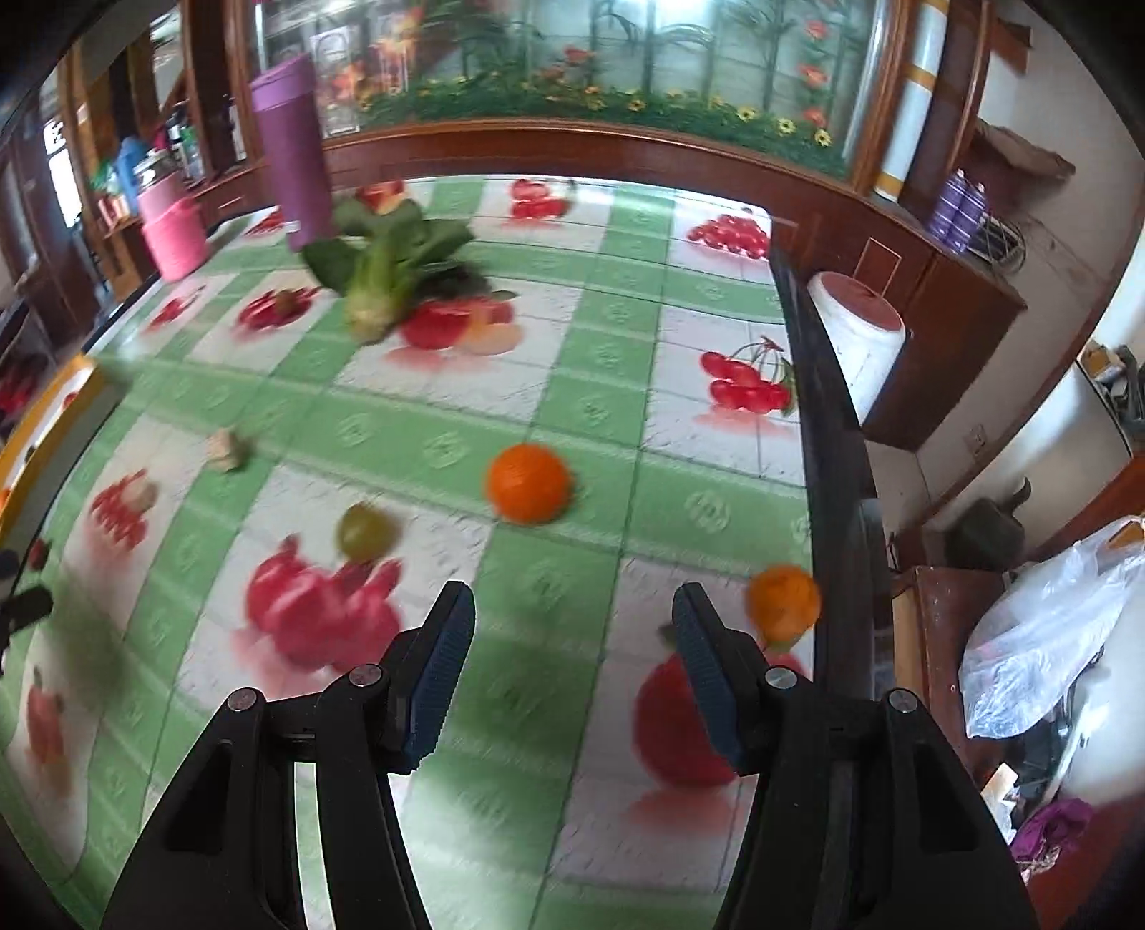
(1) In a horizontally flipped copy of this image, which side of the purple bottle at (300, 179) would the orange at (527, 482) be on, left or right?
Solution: left
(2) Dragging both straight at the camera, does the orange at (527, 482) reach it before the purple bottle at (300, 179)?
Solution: yes
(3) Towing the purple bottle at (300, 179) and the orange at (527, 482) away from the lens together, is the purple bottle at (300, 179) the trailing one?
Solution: no
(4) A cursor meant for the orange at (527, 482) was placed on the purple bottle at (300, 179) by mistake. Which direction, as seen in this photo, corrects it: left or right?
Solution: right
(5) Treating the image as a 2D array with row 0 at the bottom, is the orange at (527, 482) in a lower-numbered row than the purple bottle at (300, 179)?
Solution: yes
